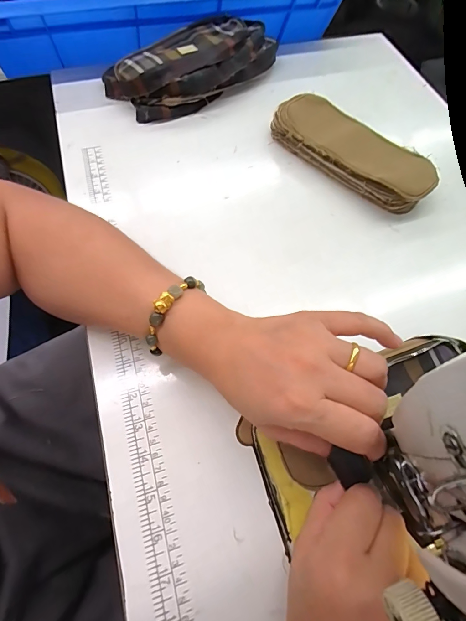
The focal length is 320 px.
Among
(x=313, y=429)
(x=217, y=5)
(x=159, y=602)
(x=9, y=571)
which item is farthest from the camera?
(x=217, y=5)

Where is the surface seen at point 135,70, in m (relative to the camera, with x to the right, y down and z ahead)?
(-0.120, -0.293, 0.395)

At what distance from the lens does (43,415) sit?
391 mm

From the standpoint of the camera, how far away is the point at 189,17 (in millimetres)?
436

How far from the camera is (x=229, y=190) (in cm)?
38.7

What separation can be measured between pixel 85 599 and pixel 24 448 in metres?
0.17

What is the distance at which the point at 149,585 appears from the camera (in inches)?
8.45

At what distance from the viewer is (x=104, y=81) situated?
0.42m

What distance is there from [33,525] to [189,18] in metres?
0.64

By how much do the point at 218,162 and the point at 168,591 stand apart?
40.8 centimetres

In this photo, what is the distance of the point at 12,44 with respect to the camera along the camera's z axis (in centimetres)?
41.5

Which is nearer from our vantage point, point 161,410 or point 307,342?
point 307,342

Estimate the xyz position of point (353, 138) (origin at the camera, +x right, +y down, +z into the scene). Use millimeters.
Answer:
(143, -204, 383)

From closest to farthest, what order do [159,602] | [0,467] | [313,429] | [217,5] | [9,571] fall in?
[313,429], [159,602], [9,571], [0,467], [217,5]

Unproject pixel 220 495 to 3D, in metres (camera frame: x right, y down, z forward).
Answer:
(-0.009, 0.138, 0.241)

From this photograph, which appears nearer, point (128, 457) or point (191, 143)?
point (128, 457)

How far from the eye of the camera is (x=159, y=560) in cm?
22.1

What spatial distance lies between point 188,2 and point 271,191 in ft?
0.91

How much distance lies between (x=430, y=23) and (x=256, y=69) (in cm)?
173.4

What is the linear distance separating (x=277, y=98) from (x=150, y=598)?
556mm

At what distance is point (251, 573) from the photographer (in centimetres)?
22.0

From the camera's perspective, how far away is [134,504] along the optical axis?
0.769 feet

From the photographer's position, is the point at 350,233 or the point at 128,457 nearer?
the point at 128,457
